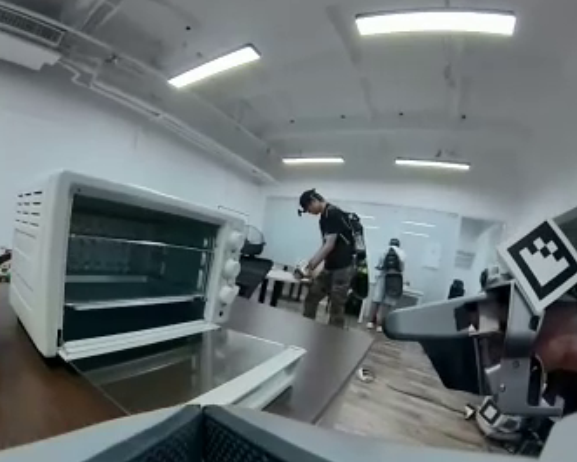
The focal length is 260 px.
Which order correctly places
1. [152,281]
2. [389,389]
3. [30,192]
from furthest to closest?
1. [389,389]
2. [152,281]
3. [30,192]

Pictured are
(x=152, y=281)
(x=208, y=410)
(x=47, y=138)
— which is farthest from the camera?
(x=47, y=138)

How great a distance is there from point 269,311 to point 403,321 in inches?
27.82

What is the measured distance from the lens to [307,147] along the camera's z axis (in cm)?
627.3

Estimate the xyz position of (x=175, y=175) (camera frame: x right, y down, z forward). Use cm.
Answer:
(-194.0, -105.5, 440.2)

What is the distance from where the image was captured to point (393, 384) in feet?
7.257

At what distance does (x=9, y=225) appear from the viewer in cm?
199.1

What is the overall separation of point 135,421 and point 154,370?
0.290 m

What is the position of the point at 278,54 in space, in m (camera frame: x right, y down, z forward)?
(-0.010, -2.455, 3.530)

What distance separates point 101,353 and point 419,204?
6071 millimetres

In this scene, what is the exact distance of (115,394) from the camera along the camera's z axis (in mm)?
218

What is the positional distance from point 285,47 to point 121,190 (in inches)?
154.39

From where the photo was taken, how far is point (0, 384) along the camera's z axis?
14.6 cm

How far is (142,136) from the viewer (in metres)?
3.735

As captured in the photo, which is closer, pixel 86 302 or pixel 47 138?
pixel 86 302

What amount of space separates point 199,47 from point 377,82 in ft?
8.542

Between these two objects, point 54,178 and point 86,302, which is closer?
point 54,178

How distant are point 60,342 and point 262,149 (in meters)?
6.262

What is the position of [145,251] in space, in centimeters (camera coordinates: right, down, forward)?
(-36.1, 4.6, 60.5)

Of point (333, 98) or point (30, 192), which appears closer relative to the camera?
point (30, 192)

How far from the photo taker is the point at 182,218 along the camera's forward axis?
18.34 inches

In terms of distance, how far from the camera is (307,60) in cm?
363.5

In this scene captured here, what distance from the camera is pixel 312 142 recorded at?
6.043 meters
